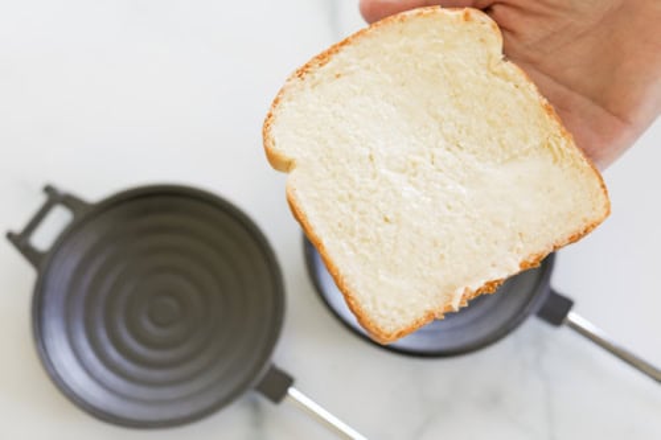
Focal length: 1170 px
Estimate how far from the lens the dark pan rim near (103, 208) is. Roughly is fine. About 20 inches from the camera.
Quick check: width of the dark pan rim near (103, 208)? Roughly is fine. Best guess: 4 inches.
Looking at the picture, what's the actual width of the black cast iron pan near (159, 308)? Roughly is fine. Probably around 4 inches.
Teleop here, how wide is the slice of bread near (427, 165) so I can set the jaws? Roughly is fine. Best guess: 4 inches.
Distance of the long metal handle near (323, 415) from the lens? Roughly is fine. Estimated at 19 inches.
Find the depth of the slice of bread near (427, 165). Roughly is fine. Roughly 17 inches.
